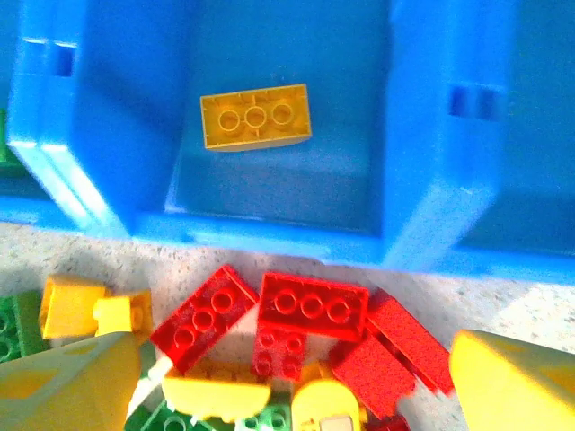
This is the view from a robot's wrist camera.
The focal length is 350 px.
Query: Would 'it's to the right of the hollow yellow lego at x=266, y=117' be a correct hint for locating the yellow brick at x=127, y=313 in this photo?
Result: no
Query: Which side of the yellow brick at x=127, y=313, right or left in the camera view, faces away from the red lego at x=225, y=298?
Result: left
